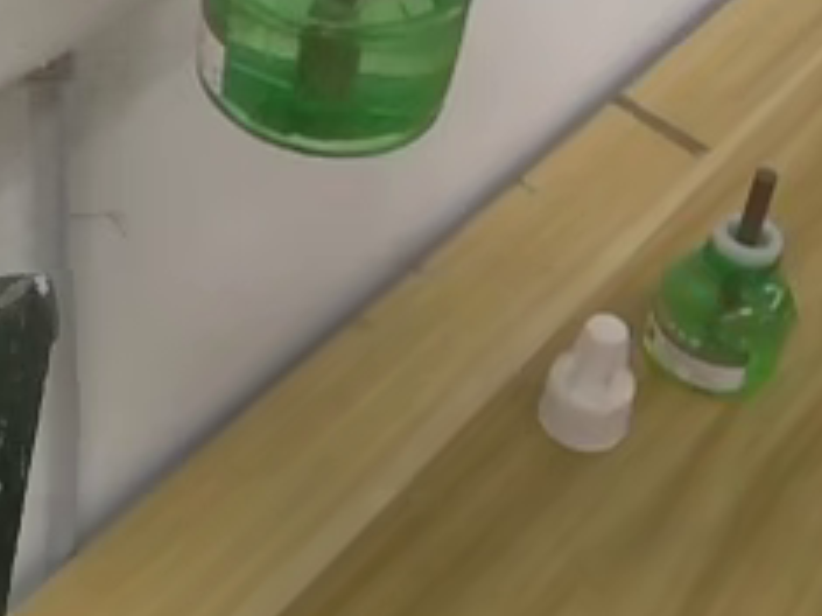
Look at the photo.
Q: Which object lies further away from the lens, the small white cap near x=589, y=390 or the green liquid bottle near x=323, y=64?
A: I'd go with the small white cap.
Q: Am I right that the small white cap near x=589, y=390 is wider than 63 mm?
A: No
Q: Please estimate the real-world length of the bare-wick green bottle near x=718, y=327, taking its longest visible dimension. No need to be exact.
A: 70 mm or so.
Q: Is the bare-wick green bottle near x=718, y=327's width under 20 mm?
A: No
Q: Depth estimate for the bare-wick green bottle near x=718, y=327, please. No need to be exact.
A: About 431 mm.
